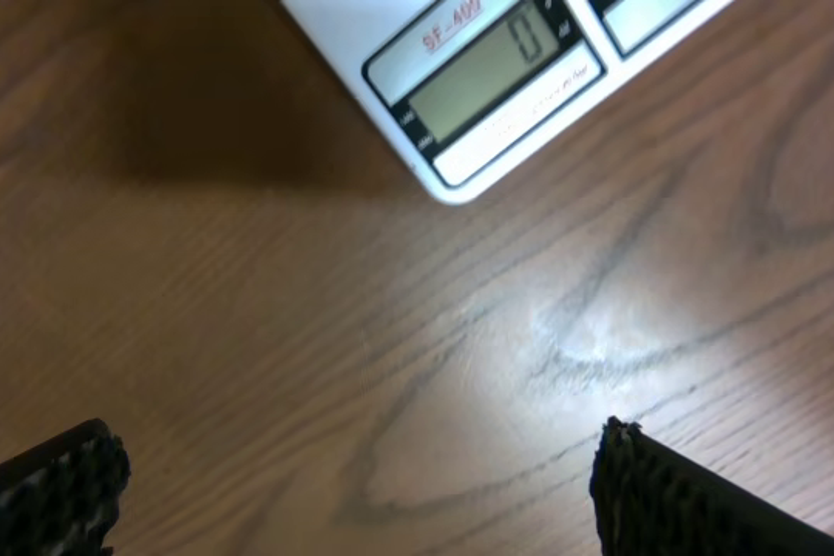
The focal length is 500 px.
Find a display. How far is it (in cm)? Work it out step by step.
Pixel: (508, 53)
Edge pixels: (466, 49), (504, 95)
Span in pixels = √((504 - 466)² + (95 - 49)²) = 60 px
Physical span ≈ 2.0 cm
Distance from the camera = focal length · physical span / span in pixels = 500 · 2.0 / 60 = 16.7 cm
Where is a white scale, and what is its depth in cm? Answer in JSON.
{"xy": [474, 74], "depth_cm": 17.3}
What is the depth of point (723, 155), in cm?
19.3
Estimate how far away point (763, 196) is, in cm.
19.6
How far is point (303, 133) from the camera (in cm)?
19.9
